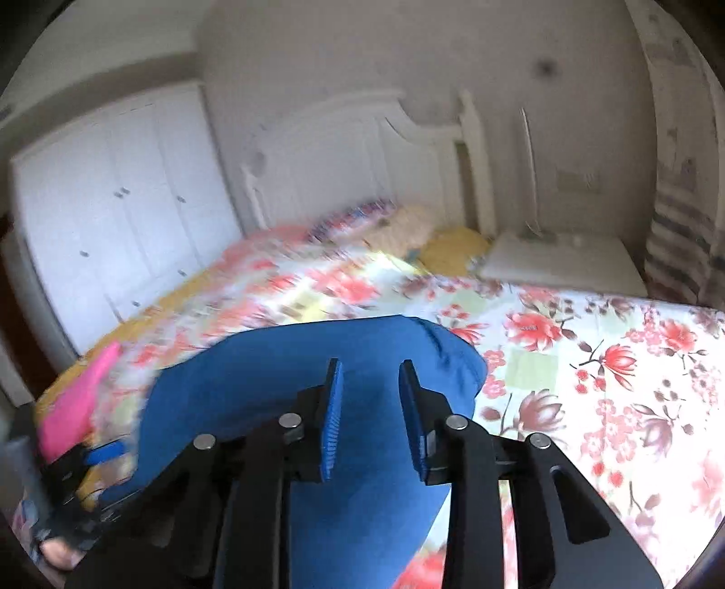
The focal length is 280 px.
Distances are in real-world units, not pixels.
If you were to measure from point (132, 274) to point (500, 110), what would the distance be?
2260 millimetres

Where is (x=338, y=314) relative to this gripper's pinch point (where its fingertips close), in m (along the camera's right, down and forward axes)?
(-0.041, -0.014, 0.313)

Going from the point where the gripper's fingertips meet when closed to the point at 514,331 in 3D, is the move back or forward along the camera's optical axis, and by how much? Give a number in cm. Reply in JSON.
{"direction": "forward", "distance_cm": 18.0}

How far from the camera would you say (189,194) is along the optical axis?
5.484ft

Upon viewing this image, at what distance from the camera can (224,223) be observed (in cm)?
196.0

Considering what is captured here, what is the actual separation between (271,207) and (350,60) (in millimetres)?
1051

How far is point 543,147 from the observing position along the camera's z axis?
2.356ft

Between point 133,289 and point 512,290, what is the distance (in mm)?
2126

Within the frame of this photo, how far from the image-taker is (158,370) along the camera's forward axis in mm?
348

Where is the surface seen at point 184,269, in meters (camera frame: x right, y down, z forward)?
(-1.325, -0.230, 1.758)

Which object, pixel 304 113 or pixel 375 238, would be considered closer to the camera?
pixel 375 238

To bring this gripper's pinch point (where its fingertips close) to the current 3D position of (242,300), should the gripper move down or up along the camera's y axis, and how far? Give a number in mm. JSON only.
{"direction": "up", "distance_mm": 37}

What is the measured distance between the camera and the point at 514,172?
0.834m

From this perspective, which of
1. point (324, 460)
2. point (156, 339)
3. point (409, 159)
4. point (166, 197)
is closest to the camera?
point (324, 460)

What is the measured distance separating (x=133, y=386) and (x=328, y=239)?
0.776 metres

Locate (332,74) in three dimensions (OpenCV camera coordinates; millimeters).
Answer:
(-147, -1058, 986)

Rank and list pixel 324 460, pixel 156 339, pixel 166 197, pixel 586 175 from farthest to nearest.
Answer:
pixel 166 197 > pixel 586 175 > pixel 156 339 > pixel 324 460

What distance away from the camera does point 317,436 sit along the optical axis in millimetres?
71

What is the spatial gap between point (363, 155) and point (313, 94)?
1.482ft

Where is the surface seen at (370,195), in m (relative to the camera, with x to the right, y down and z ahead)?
(0.030, -0.483, 1.227)

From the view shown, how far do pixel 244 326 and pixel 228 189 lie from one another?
197.6cm

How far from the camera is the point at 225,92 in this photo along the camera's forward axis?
1.371 meters

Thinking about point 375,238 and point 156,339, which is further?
point 375,238

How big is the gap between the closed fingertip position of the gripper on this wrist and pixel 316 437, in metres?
0.060

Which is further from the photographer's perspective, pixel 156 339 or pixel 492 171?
pixel 492 171

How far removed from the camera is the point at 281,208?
1.619 meters

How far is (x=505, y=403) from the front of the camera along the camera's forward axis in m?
0.232
